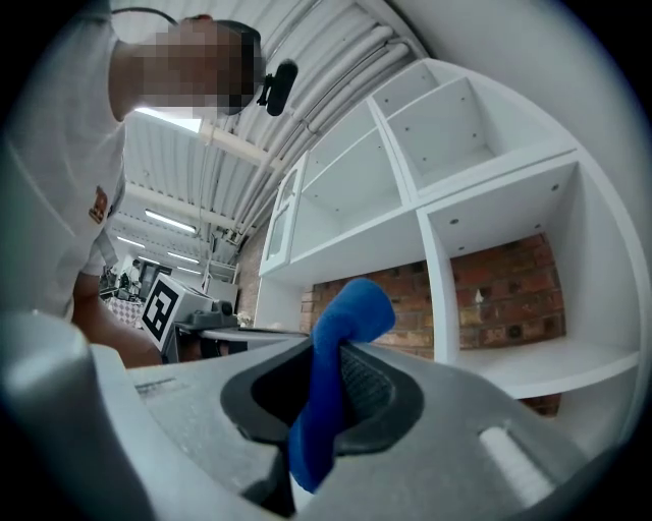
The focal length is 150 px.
(1) For the log: distance between the surface at <212, 196> and the blue cloth located at <346, 305>, in metres?
Solution: 3.31
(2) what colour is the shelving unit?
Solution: The shelving unit is white.
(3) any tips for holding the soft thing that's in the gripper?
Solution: It looks soft and floppy, so keep a steady grip and watch that the loose ends don't snag on anything.
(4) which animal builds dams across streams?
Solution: The beaver.
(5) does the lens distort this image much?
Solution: Yes, it's a strong fisheye view, with curved lines and dark corners.
(6) Let me know the depth of the blue cloth located at <346, 305>. Use metres.
Solution: 0.11
